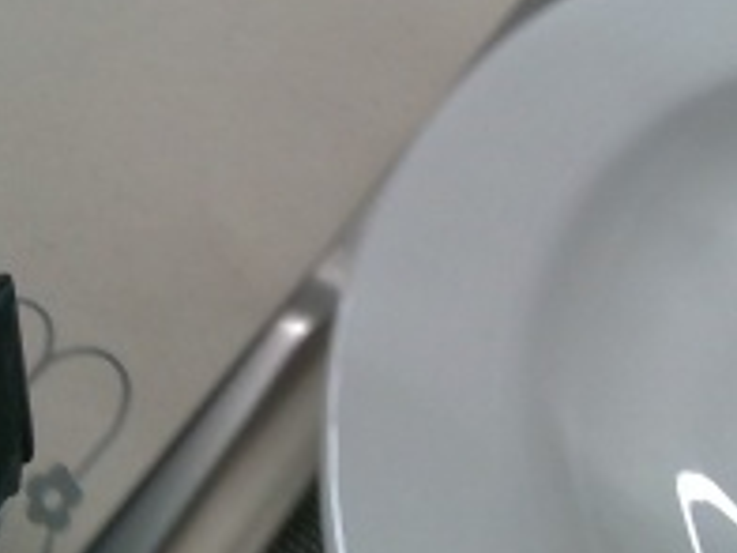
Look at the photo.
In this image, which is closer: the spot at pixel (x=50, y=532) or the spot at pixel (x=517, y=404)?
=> the spot at pixel (x=517, y=404)
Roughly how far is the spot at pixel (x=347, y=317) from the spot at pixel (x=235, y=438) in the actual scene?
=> around 4.1 centimeters
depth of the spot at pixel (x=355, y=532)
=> around 11.7 centimeters
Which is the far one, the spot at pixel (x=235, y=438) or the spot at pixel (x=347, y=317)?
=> the spot at pixel (x=235, y=438)
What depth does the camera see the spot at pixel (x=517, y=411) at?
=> around 12.8 centimeters
